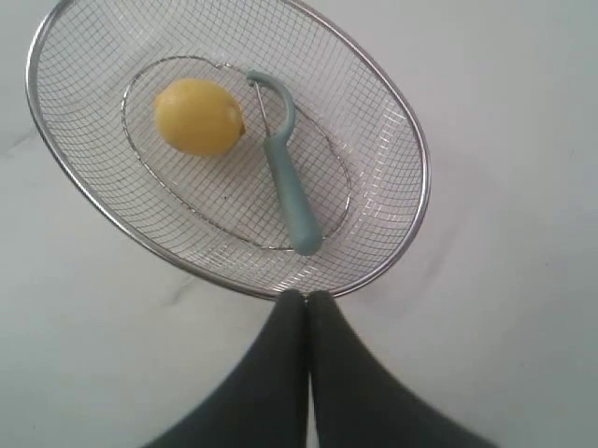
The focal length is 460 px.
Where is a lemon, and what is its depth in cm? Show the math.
Location: (198, 114)
Edges: (155, 117), (241, 117)
Span in pixels = 241 - 155 = 86 px
Physical span ~ 6.2 cm
Depth = focal length * physical span / span in pixels = 460 * 6.2 / 86 = 33.2 cm
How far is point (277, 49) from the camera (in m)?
0.392
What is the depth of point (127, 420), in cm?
32.6
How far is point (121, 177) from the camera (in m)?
0.366
